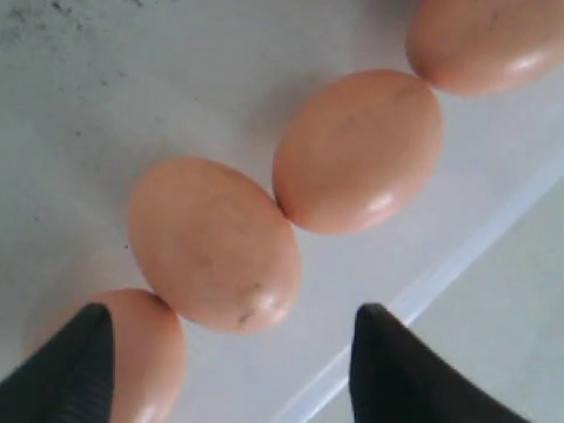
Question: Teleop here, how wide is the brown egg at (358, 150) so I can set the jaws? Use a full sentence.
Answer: To grasp the brown egg at (358, 150), the gripper must open about 5.6 centimeters.

